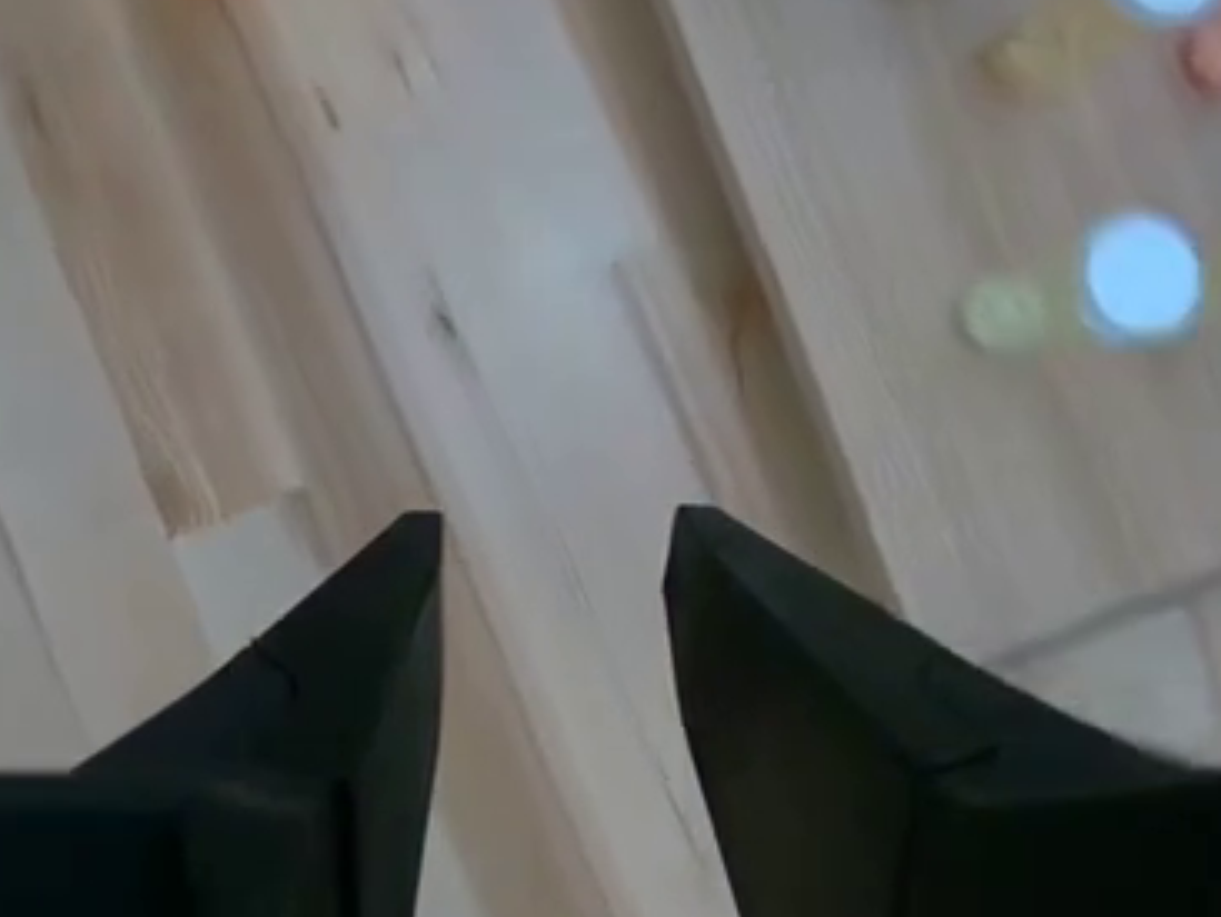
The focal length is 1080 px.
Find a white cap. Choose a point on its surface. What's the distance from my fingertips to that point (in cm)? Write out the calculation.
Where the fingertips would meet: pixel (563, 554), depth: about 10.9 cm
White cap: pixel (1135, 268), depth: about 23.6 cm
Ahead = object depth - fingertip depth = 23.6 - 10.9 = 12.7 cm
Right of the fingertips: about 13.9 cm
Down from the fingertips: about -4.1 cm
Straight-line distance = sqrt(ahead^2 + right^2 + down^2) = sqrt(12.7^2 + 13.9^2 + (-4.1)^2) = 19.3 cm
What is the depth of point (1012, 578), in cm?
29.0
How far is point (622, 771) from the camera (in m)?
0.33
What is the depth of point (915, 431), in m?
0.29
